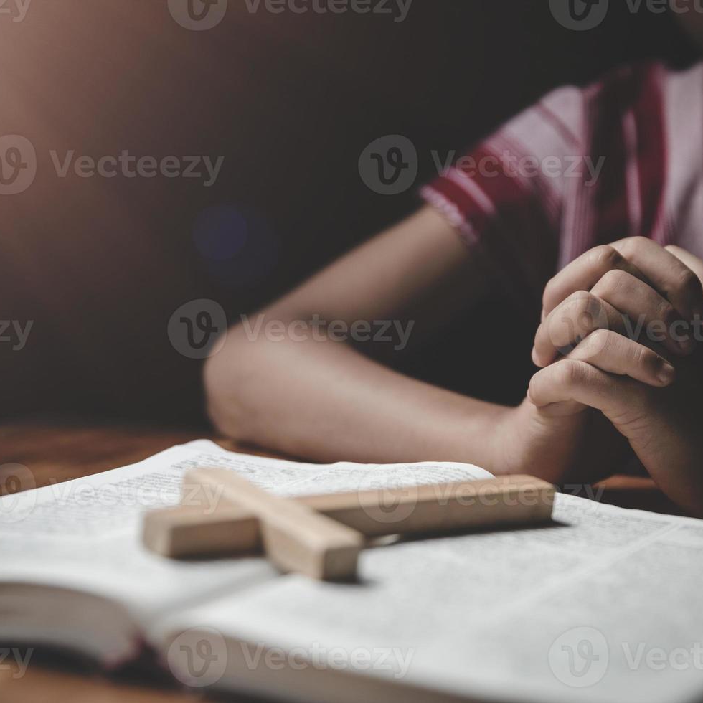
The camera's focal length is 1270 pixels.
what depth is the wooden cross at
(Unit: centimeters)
40.5 centimeters
